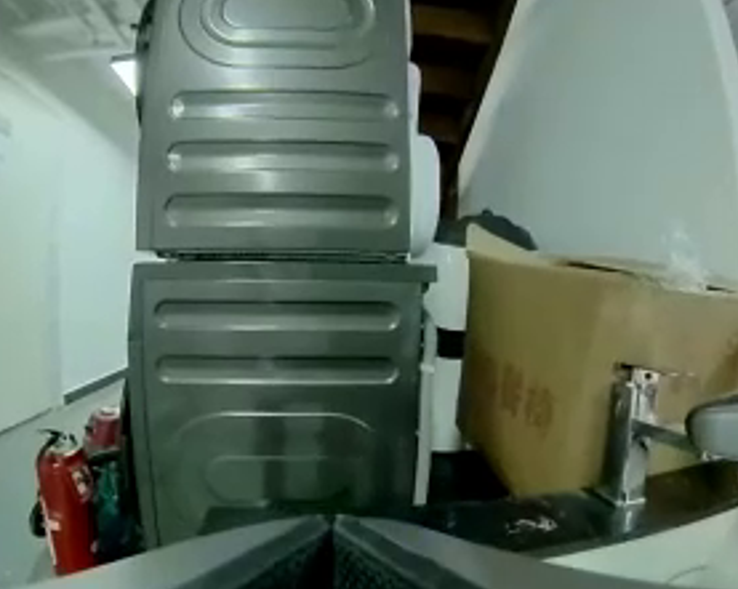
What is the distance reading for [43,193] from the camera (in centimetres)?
204.1

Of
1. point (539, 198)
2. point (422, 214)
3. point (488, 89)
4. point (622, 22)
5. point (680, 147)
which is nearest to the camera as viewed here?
point (422, 214)

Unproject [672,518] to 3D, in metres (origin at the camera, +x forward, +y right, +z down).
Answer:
(0.383, 0.367, 0.257)

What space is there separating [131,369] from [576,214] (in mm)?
1472

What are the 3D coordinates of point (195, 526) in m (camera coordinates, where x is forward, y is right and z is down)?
(0.623, -0.309, 0.424)

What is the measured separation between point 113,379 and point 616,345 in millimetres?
3499

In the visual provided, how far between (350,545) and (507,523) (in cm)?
38.9

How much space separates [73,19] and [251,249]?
7.407 feet

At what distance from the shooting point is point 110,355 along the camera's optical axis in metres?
2.900

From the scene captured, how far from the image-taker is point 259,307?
25.22 inches

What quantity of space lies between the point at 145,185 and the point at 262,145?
20.9 cm

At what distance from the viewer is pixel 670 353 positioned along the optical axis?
0.473 metres

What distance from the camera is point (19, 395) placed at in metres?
1.784

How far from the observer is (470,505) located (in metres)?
0.435

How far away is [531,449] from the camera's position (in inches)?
25.58

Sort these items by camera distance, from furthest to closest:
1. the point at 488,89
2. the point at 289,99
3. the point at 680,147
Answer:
the point at 488,89, the point at 680,147, the point at 289,99

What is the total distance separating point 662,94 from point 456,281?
838 mm

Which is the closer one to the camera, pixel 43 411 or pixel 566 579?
pixel 566 579

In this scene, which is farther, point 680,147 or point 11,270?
point 11,270

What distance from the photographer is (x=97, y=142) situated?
8.728 feet

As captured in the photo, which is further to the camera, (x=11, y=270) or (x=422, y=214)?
(x=11, y=270)

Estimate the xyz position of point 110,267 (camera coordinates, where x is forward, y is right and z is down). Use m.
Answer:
(2.947, -2.141, -0.243)

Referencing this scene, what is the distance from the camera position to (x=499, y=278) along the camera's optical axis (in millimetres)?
777
